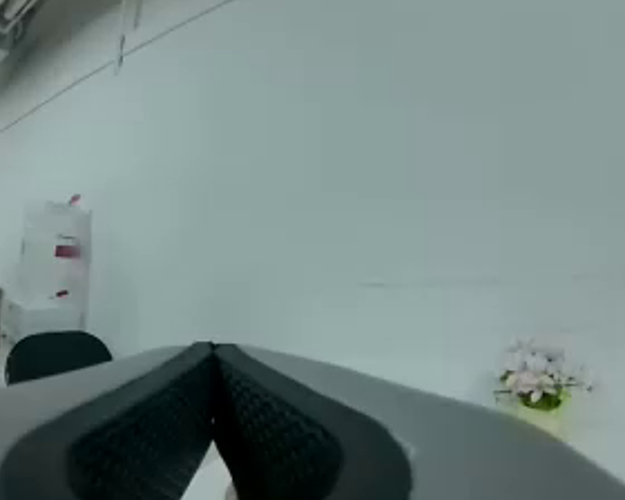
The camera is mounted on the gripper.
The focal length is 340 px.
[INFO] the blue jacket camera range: No blue jacket in view
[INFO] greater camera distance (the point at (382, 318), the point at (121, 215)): The point at (121, 215)
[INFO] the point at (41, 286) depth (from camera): 114 cm
